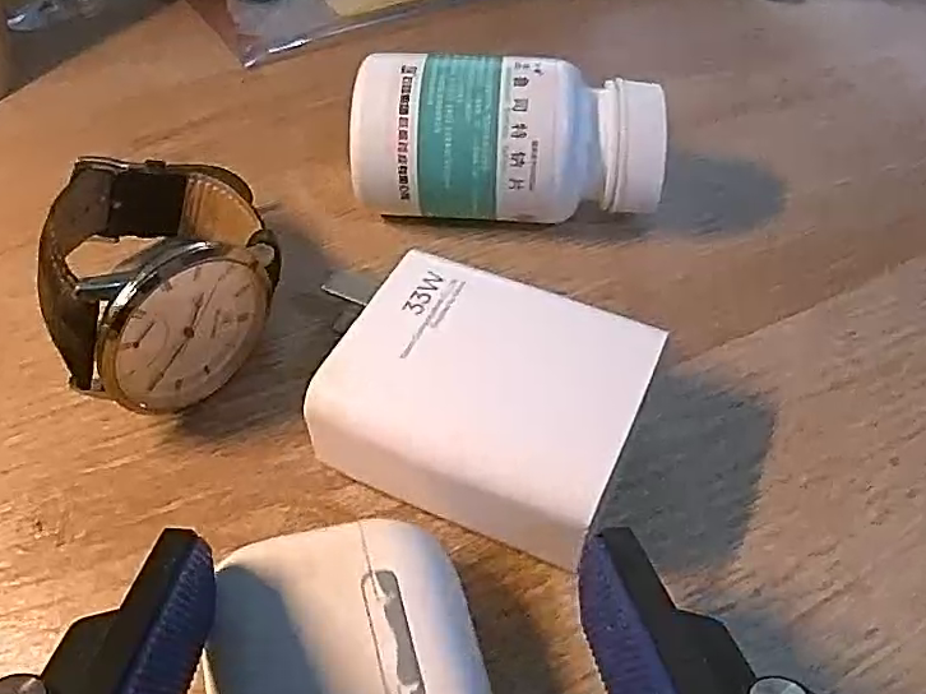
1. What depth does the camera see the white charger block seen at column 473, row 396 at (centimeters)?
13.8 centimeters
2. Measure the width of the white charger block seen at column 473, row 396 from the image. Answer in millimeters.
55 millimeters
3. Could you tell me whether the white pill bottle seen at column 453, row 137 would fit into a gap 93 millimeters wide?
yes
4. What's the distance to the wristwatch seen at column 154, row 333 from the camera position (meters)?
0.151 meters
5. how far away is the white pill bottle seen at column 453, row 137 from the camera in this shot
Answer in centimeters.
18.0 centimeters
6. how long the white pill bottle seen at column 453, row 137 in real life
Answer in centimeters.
7.7 centimeters
